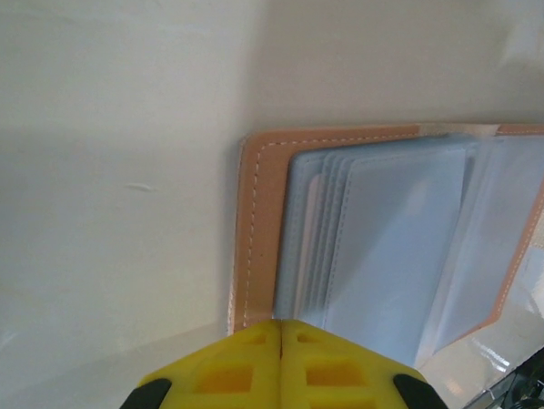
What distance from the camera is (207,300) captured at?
3.53 inches

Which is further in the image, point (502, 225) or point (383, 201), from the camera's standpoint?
point (502, 225)

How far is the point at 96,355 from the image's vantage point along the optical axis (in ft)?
0.258

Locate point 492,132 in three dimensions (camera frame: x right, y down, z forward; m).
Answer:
(0.079, -0.026, 0.126)

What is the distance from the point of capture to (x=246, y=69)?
0.072 m

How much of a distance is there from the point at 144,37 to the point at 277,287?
2.53 inches

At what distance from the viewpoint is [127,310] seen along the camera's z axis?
3.09 inches

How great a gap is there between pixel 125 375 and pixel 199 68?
0.072 m

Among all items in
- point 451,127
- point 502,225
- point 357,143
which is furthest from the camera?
point 502,225

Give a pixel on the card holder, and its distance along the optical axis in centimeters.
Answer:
(257,224), 8.4 centimeters

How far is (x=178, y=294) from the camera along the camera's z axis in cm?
8.4

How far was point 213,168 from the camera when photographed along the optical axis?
77 mm

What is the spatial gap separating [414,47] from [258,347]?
0.085m

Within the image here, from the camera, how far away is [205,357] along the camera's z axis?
72 mm

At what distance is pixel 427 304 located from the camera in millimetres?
135

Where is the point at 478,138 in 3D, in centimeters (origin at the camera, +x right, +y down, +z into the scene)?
(7.1, -2.2, 12.1)

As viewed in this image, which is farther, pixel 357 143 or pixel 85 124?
pixel 357 143

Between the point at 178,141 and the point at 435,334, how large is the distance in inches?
5.48
